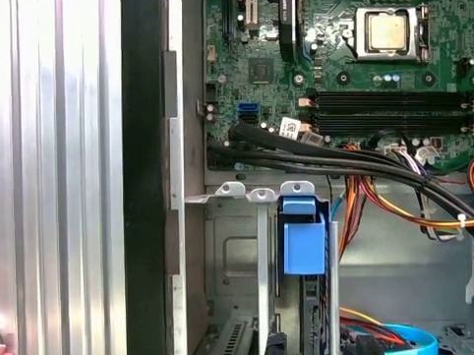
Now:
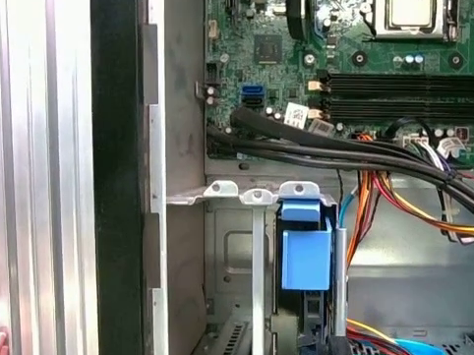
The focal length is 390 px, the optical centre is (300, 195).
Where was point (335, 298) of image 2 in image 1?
[329, 286]
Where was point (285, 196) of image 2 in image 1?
[285, 193]
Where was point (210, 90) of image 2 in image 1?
[210, 108]
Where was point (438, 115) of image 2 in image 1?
[414, 127]
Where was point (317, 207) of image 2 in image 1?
[312, 202]
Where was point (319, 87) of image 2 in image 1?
[308, 103]
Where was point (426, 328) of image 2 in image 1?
[411, 323]
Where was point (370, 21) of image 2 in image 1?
[352, 45]
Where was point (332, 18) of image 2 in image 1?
[318, 42]
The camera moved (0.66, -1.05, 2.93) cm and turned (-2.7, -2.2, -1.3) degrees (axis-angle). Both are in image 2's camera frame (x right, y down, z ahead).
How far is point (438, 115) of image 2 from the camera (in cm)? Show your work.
In image 1: (414, 127)
Lens distortion: small
With the camera's turn undone = (414, 127) rotated by (2.7, 2.2, 1.3) degrees = (433, 110)
Shift in x = 433 - 438 = -5 px, too small to triangulate
Depth by eye ≈ 29.8 cm
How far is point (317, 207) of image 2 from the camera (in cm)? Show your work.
In image 1: (312, 202)
Lens distortion: small
With the camera's turn undone = (312, 202) rotated by (2.7, 2.2, 1.3) degrees = (327, 184)
Shift in y = 184 - 207 = -23 px
Pixels from centre = 184 - 195 = -11 px
Depth = (focal length · move down - pixels from centre · move ahead) / shift = (390 · (-1.05) - (-11) · 2.93) / (-23) = (-409.5 - (-32.23)) / (-23) = -377.27 / (-23) = 16.4 cm
